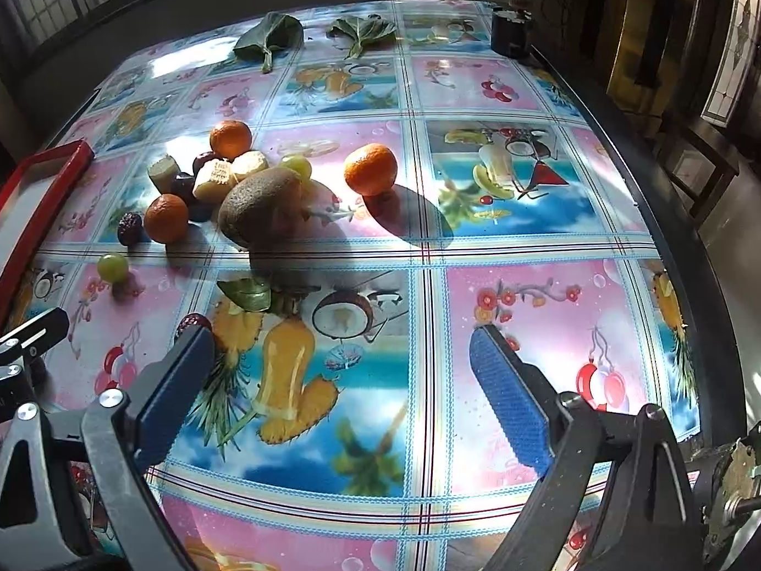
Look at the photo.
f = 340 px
If the kiwi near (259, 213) were moved to the other side of the green grape near (112, 268), which way would it travel in the picture, left or right?
left
If this photo were rotated 180 degrees, would the kiwi end up left of centre?
no
